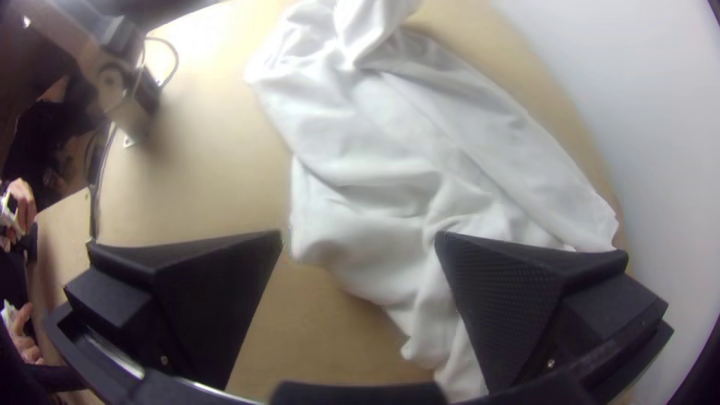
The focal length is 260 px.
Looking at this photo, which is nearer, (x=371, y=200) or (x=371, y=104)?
(x=371, y=200)

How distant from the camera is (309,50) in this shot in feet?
1.045

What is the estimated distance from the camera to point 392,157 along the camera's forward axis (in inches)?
9.67

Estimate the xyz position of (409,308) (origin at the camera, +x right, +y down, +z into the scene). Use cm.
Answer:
(4.0, 11.0, 18.4)

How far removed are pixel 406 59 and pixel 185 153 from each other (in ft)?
0.995

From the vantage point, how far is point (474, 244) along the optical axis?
0.080 metres

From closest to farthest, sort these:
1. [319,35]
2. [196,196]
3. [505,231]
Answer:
[505,231], [196,196], [319,35]

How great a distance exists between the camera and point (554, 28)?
0.389m

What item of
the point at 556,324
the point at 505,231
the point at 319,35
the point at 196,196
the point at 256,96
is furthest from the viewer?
the point at 319,35

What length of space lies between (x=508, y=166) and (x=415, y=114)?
12.7 centimetres

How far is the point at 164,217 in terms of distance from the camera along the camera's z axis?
21.5 cm

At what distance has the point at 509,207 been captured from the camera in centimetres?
24.5

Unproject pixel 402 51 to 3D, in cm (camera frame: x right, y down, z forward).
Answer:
(5.8, -16.8, 32.7)

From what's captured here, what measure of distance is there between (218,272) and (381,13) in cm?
30.5

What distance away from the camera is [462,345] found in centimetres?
16.6

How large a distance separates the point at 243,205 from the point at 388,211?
13.8 cm

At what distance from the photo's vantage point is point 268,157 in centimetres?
25.1

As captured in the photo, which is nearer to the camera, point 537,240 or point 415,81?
point 537,240

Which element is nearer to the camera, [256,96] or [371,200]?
[371,200]

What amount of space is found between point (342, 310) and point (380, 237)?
84 millimetres

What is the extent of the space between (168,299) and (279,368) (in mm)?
194

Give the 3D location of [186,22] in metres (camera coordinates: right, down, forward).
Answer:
(-0.345, -0.296, 0.358)

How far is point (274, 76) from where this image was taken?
295mm
